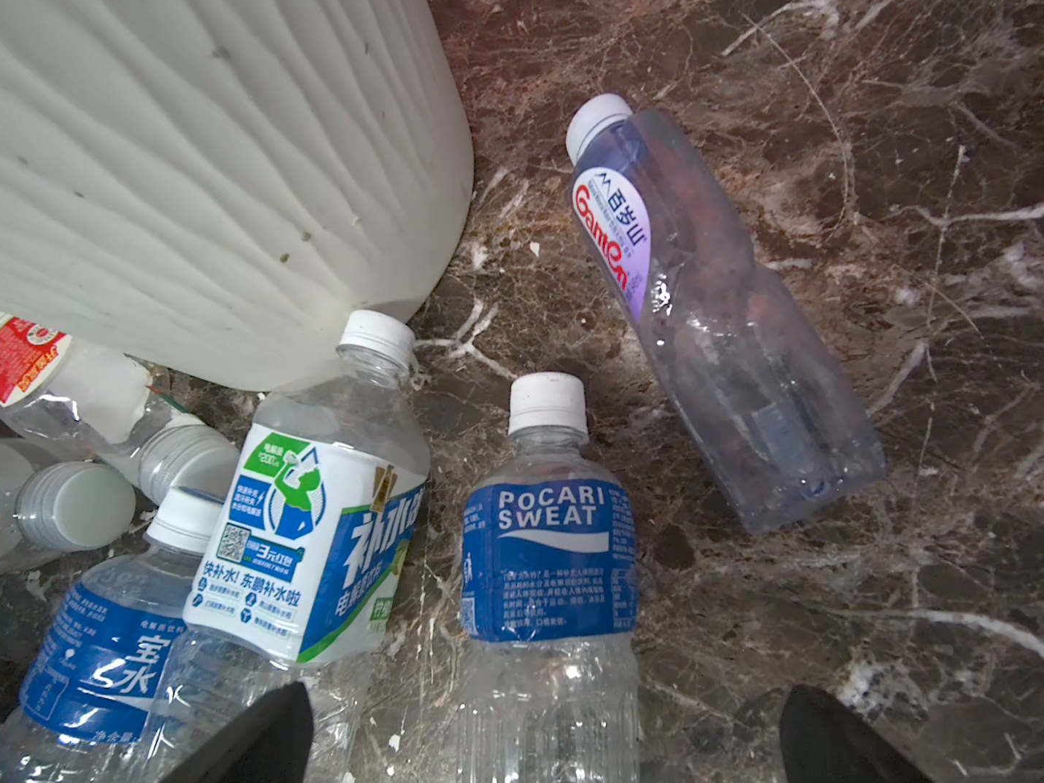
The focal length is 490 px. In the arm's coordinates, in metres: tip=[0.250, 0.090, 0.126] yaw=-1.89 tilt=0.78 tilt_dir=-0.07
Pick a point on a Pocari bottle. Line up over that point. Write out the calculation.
Pocari bottle: pixel (550, 719)
Where the gripper would land: (582, 669)
Gap right in the picture ≈ -0.010 m
Gap up in the picture ≈ -0.013 m
Picture right, in the arm's axes = (cos(yaw), sin(yaw)) = (cos(-1.89), sin(-1.89)) = (-0.314, -0.949)
Picture up, in the arm's axes = (-sin(yaw), cos(yaw)) = (0.949, -0.314)
Move = gap right * picture right + gap up * picture up = -0.010 * (-0.314, -0.949) + (-0.013) * (0.949, -0.314) = (-0.009, 0.014) m
Goal = tip + move = (0.250, 0.090) + (-0.009, 0.014) = (0.241, 0.104) m
Distance to move = sqrt((-0.009)^2 + 0.014^2) = 0.017 m
Lined up already (within 0.02 m)? 0.017 < 0.02, so yes
